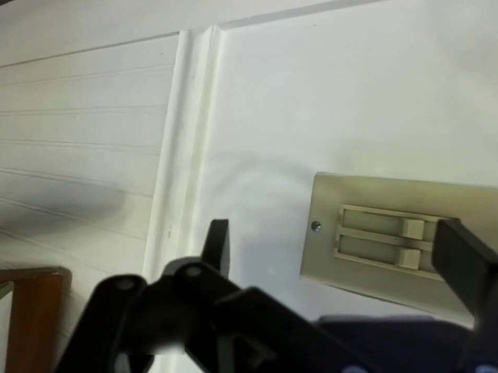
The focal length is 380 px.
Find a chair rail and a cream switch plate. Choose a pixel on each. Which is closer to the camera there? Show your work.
Chair rail: pixel (183, 134), depth ≈ 36.6 cm
Cream switch plate: pixel (410, 192), depth ≈ 21.5 cm
Depths: 21.5 < 36.6
Answer: cream switch plate
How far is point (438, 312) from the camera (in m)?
0.20
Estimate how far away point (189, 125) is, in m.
0.36
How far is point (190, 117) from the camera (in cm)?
36.3
